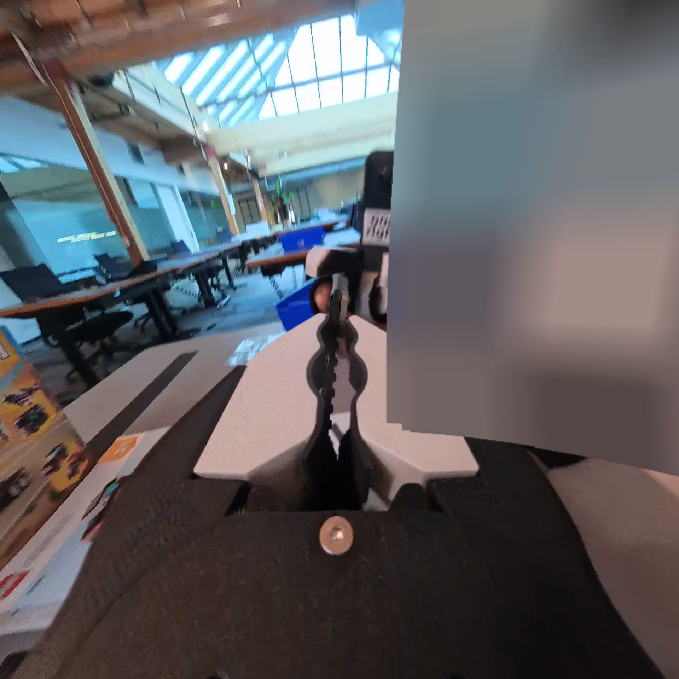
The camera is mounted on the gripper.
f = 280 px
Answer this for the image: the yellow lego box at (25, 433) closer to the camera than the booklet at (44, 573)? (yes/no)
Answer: no
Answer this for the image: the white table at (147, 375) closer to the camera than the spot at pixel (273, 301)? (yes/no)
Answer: yes
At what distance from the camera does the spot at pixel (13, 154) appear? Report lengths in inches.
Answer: The camera is 148.8 inches from the spot at pixel (13, 154).
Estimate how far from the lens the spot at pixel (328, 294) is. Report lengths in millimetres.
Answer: That's 202 millimetres.
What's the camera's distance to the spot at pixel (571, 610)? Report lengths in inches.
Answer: It's 1.6 inches away.
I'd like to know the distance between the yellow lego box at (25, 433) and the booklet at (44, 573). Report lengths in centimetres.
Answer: Approximately 12.9 centimetres.
